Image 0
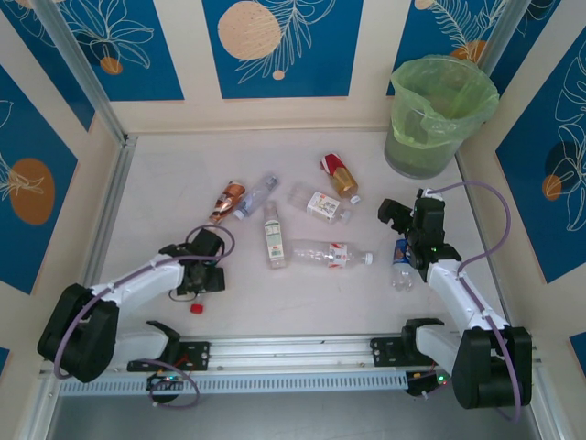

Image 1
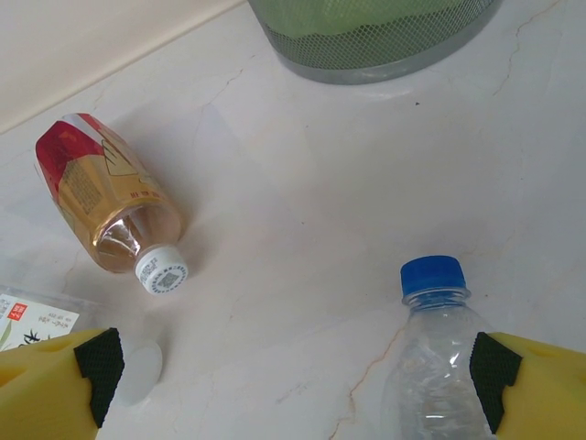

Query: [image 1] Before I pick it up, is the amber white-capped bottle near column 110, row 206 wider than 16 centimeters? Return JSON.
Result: {"result": false}
